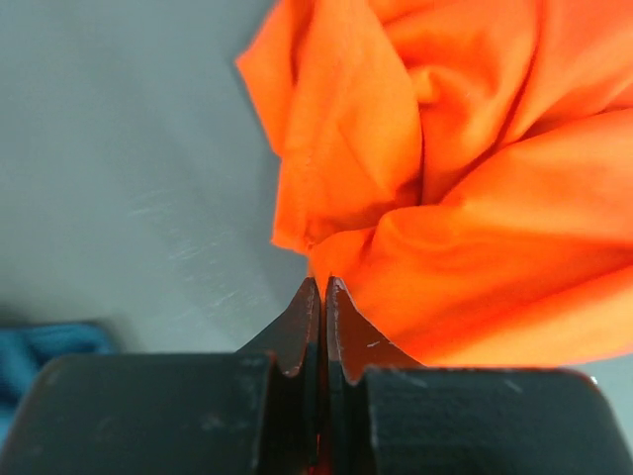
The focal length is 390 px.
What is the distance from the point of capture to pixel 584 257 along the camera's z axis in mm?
163

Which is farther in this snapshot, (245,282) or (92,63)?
(245,282)

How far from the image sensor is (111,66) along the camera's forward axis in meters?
0.158

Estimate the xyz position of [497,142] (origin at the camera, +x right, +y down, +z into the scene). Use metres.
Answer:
(0.073, -0.039, 0.158)

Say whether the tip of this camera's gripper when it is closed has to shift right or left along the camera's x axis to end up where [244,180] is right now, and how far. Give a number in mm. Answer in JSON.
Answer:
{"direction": "left", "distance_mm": 37}

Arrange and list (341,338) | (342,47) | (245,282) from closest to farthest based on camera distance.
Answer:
1. (341,338)
2. (342,47)
3. (245,282)

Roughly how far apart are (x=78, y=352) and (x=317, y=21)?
0.193 m

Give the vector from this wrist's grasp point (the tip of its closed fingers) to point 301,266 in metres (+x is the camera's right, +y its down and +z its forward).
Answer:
(-0.011, -0.005, 0.049)

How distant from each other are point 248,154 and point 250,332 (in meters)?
0.095

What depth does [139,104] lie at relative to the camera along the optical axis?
164mm

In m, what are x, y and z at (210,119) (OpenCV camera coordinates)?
(-0.049, -0.052, 0.169)

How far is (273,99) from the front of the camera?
0.515ft

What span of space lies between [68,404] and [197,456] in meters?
0.012

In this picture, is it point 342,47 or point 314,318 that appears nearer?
point 314,318

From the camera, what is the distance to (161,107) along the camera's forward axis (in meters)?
0.165

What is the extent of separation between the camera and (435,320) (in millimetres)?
168

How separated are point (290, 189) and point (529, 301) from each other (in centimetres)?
11.3

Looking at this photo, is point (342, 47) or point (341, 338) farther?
point (342, 47)

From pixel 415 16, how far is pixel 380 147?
50mm

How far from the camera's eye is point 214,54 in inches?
6.29

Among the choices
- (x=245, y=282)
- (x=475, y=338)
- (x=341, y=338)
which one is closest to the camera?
(x=341, y=338)

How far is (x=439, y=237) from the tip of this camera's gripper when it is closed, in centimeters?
5.4

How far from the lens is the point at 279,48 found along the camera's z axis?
14.9 centimetres

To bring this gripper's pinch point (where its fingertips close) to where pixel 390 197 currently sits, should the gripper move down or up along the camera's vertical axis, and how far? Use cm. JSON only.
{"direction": "up", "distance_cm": 3.6}

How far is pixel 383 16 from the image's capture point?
5.77 inches

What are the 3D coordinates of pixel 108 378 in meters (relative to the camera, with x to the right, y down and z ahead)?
(-0.019, 0.012, 0.033)
